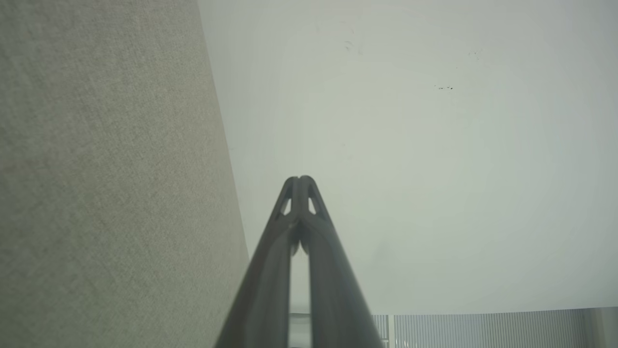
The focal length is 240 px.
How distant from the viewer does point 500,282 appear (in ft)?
3.059

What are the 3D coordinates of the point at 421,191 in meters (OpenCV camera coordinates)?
(0.376, 0.083, 0.773)

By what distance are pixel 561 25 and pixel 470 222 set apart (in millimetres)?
639

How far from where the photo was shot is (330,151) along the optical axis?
0.689m

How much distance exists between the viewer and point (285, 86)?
58.6 cm

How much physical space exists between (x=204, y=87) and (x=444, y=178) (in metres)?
0.730

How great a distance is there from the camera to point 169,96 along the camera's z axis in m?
0.234

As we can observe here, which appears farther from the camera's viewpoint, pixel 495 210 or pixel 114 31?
pixel 495 210

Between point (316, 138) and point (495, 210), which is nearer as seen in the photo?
point (316, 138)

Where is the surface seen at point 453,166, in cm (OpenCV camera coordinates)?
(45.1, -0.2, 71.6)

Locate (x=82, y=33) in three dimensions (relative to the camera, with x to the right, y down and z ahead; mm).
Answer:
(-141, -84, 140)

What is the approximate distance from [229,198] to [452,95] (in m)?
0.596

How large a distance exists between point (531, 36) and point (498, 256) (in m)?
0.790

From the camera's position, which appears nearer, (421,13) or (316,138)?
(421,13)

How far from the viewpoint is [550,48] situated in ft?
1.738

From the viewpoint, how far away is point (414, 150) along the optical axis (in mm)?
689

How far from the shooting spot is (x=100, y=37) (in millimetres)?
153

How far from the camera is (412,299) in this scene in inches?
39.77

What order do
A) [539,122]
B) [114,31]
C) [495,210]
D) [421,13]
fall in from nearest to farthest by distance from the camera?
[114,31] < [421,13] < [539,122] < [495,210]

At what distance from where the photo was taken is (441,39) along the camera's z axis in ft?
1.737

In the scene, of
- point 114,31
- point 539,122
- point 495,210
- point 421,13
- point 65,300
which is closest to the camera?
point 65,300

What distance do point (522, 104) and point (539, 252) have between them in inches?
25.09

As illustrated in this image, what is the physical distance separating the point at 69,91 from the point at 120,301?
155mm
